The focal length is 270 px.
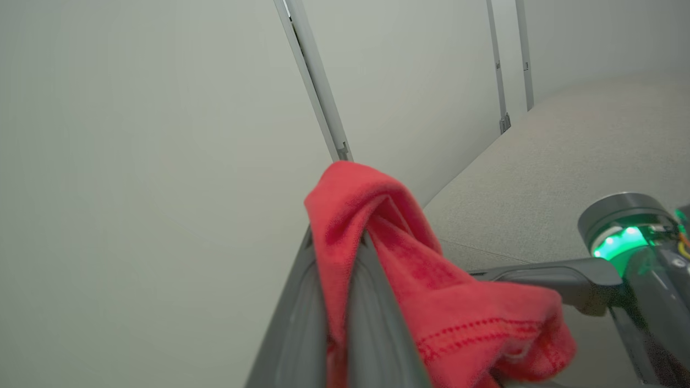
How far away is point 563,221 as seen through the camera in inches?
16.73

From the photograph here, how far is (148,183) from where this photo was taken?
0.49 m

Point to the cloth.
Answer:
[376, 228]

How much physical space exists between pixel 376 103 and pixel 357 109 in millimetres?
83

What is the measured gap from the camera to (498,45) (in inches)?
51.97

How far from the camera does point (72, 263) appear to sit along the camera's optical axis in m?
0.44

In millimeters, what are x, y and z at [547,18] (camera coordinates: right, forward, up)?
(872, 1095, 755)

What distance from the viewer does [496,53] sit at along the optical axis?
134.3cm

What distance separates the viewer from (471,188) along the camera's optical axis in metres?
0.61

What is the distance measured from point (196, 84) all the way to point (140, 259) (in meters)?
0.36

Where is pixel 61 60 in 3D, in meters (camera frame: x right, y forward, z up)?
(-0.456, 0.395, 0.215)

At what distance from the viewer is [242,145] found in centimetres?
60.3

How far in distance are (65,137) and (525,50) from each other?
162.4 centimetres

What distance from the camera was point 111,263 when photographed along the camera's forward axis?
1.547 feet

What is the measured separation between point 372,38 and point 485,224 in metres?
0.65

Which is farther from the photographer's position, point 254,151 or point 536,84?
point 536,84

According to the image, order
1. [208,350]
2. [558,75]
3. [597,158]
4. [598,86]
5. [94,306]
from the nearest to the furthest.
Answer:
[94,306] < [597,158] < [208,350] < [598,86] < [558,75]
